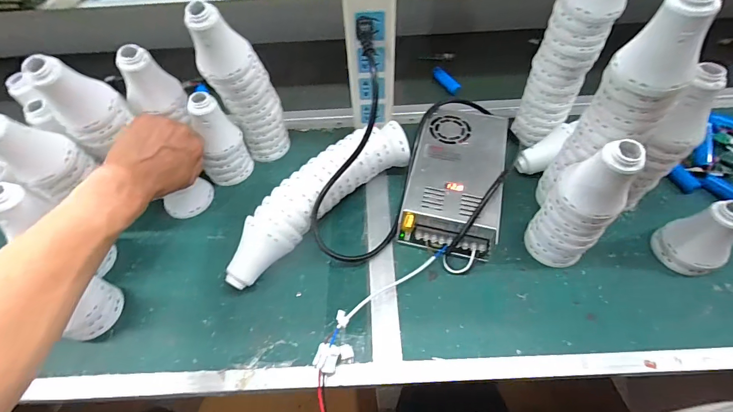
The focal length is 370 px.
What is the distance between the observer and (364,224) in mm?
488

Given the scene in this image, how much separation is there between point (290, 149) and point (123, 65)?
0.237 metres

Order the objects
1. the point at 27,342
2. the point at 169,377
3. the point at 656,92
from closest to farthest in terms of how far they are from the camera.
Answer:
the point at 27,342 → the point at 656,92 → the point at 169,377

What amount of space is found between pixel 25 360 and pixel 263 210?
23.7 cm

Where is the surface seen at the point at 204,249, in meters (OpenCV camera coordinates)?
(-0.210, 0.057, 0.479)

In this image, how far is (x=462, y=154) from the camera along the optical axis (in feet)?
1.595

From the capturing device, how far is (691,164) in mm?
508

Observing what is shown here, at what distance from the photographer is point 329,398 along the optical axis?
101.5 cm

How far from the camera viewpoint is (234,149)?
50.1 centimetres

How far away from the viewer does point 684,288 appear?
0.420 m

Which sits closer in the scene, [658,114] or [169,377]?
[658,114]

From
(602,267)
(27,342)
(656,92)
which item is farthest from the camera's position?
(602,267)

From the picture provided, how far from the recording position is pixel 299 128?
1.923 ft

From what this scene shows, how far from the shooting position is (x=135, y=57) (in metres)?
0.411

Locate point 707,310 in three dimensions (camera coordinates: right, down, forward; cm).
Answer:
(37.8, 11.6, 40.9)

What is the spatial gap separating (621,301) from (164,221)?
1.888ft

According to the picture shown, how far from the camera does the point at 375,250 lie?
461mm

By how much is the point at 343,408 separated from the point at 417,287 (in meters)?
0.726

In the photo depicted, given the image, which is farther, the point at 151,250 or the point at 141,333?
the point at 151,250

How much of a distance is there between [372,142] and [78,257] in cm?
32.7

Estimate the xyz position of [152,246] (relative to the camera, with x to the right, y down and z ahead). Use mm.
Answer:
(-280, 52, 481)

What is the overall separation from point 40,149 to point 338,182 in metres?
0.335
